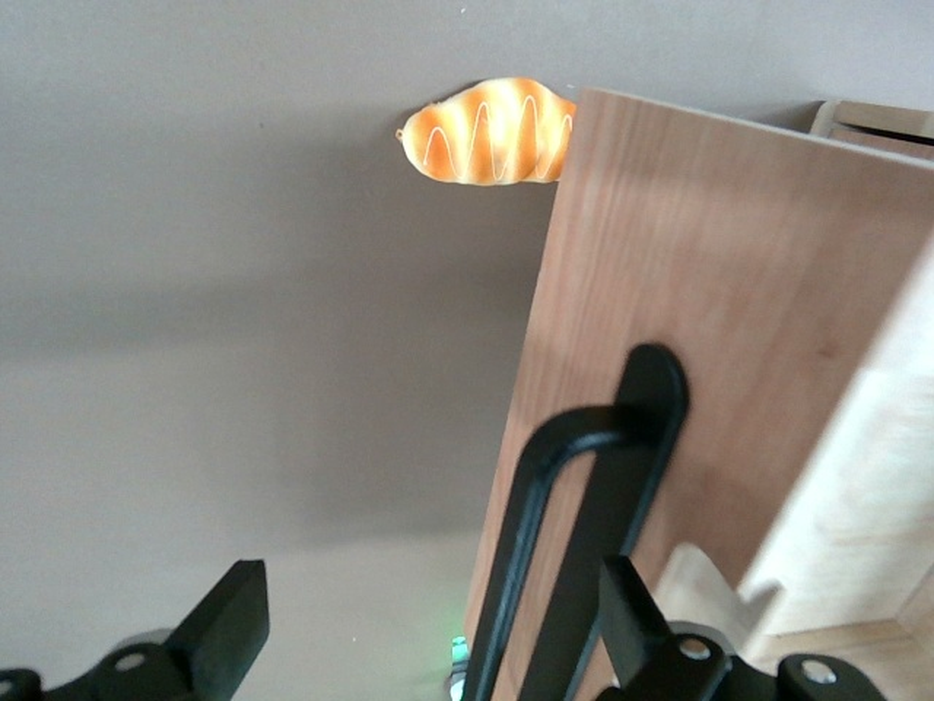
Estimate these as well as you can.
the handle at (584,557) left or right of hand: right
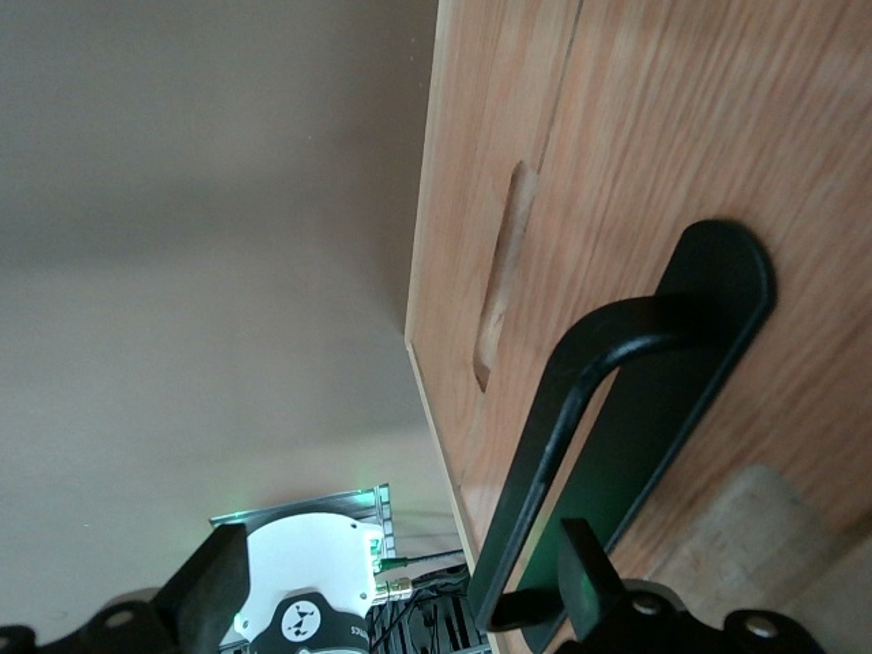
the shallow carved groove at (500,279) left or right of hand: right
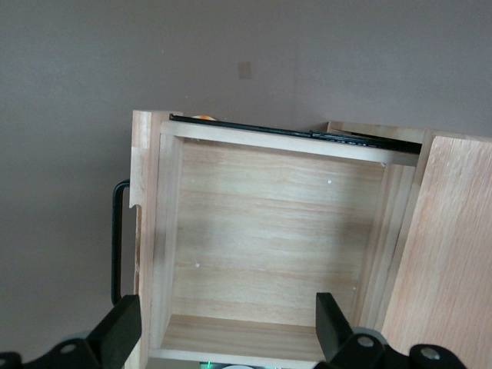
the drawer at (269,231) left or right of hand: right
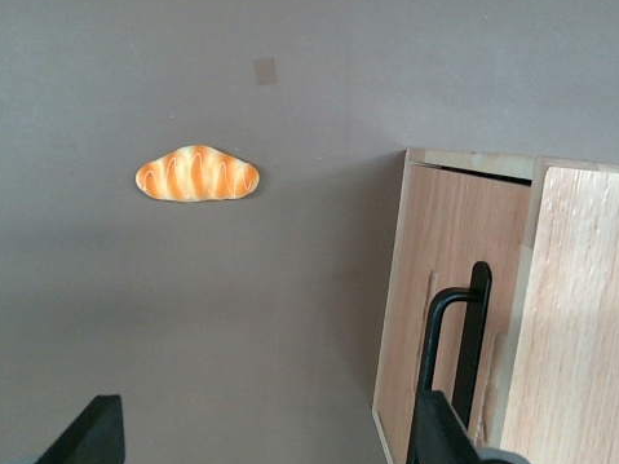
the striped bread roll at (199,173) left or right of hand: left
